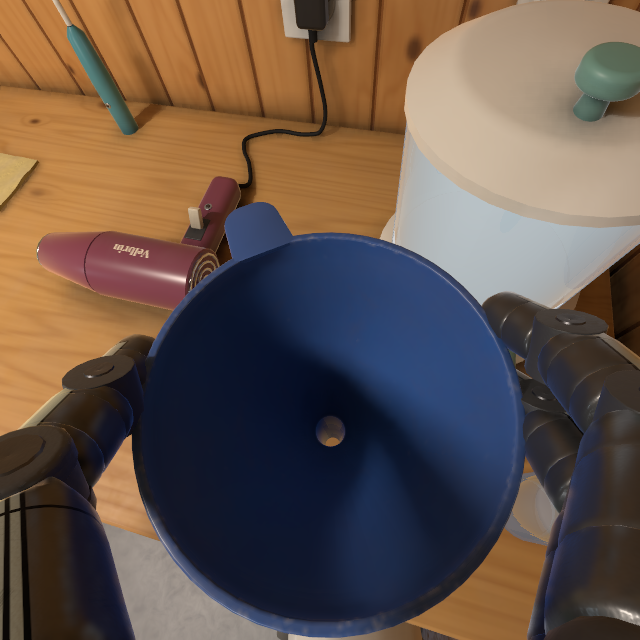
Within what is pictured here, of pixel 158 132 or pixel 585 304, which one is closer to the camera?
pixel 585 304

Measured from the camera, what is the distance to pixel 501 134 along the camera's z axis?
198mm

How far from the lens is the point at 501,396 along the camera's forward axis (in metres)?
0.111

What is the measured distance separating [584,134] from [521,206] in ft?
0.145

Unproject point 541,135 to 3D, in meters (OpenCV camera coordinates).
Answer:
(0.113, -0.094, 0.191)

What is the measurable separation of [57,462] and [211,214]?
1.405ft

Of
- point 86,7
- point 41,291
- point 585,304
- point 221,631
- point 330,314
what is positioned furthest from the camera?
point 221,631

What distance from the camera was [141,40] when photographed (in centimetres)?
53.4

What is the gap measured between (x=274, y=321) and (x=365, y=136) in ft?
1.639

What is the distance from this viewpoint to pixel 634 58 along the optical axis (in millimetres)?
169

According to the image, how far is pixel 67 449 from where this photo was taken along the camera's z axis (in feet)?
0.248

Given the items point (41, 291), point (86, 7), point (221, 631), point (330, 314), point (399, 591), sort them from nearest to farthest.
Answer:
point (399, 591) < point (330, 314) < point (41, 291) < point (86, 7) < point (221, 631)

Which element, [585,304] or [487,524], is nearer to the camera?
[487,524]

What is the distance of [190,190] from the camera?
0.530 metres

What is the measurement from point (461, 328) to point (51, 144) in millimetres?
720

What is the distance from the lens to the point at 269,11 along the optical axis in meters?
0.459

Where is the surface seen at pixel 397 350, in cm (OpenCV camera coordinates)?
(3.0, 1.2, 14.6)

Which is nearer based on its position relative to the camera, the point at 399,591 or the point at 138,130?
the point at 399,591

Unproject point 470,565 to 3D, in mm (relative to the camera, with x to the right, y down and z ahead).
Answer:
(36, 58, 88)

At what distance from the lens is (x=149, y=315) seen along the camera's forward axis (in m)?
0.446

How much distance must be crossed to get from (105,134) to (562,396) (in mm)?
717

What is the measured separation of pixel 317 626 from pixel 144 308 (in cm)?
43.0

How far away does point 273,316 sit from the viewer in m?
0.147
